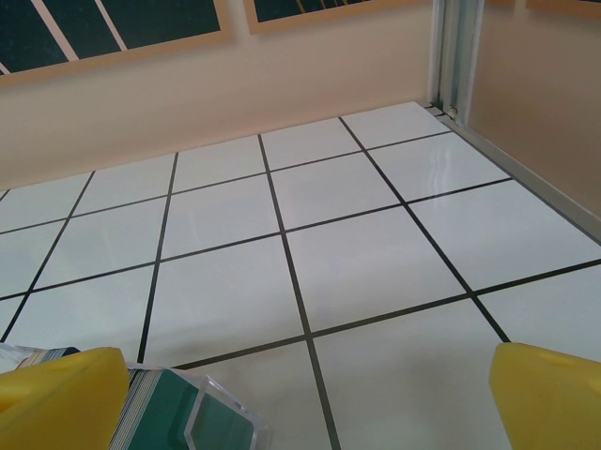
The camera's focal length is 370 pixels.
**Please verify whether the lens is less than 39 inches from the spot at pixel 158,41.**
Yes

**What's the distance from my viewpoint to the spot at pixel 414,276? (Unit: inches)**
9.4 inches, roughly.

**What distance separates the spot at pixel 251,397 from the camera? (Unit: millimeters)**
191 millimeters, roughly.

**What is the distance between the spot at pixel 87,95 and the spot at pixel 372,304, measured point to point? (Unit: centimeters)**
About 40.2 centimeters apart.

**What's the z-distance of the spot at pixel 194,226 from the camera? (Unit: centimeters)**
Close to 31.9 centimeters.

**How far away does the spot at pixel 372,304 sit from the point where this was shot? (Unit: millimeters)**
Approximately 227 millimeters.

